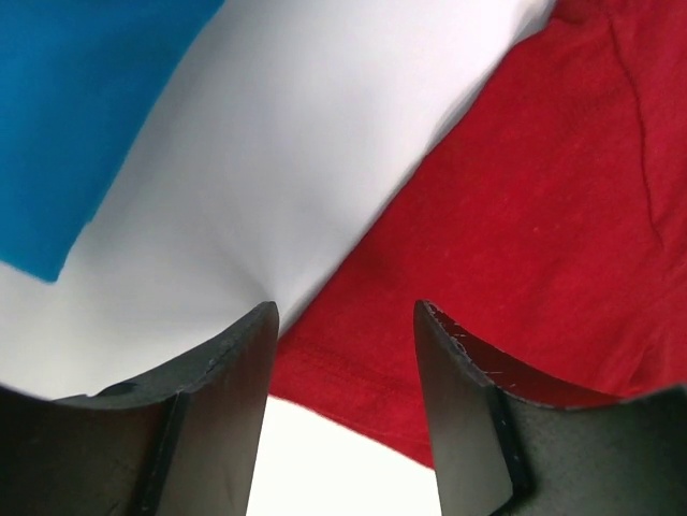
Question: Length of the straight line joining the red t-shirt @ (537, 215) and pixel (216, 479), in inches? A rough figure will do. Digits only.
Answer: 6

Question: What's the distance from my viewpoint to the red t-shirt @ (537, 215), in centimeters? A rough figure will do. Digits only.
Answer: 17

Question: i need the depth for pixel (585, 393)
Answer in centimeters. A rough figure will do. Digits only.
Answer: 7

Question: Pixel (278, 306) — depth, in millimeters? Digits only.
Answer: 151

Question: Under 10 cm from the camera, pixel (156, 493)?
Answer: yes

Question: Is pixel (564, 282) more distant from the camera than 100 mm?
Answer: yes

